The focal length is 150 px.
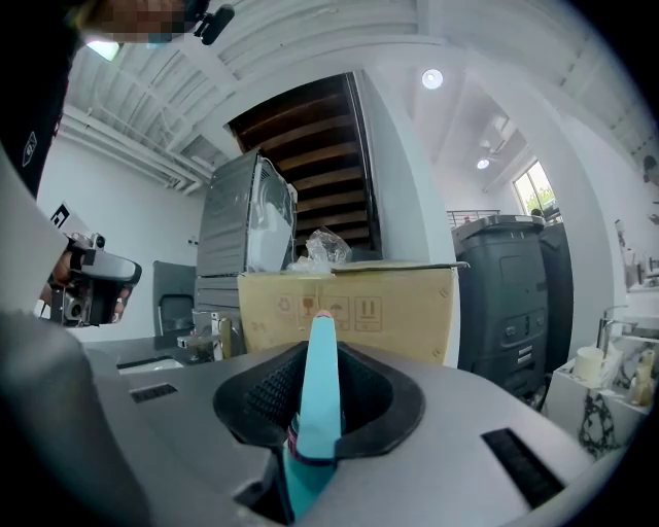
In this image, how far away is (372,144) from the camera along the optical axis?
1.523 metres

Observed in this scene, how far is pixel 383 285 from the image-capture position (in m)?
0.277

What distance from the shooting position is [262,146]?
55.65 inches

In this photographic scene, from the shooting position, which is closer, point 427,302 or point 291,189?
point 427,302

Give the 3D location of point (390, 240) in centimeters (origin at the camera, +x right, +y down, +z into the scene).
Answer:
(56.8, -20.6, 136.6)

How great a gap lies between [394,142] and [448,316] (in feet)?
2.793

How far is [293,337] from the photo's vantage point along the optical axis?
33.4cm

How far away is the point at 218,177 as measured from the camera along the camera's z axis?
91.4cm

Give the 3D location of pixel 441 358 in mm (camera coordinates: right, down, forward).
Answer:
(228, 195, 246)

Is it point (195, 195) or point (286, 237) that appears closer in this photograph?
point (286, 237)

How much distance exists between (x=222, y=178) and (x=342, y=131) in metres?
1.196

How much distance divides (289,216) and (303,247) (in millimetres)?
1203

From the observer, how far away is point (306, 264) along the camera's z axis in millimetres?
457

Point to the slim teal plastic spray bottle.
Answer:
(317, 355)

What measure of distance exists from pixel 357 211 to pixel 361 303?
76.08 inches

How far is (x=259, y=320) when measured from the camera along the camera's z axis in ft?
1.220

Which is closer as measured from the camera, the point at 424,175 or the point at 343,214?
the point at 424,175

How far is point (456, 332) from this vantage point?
38.9 cm
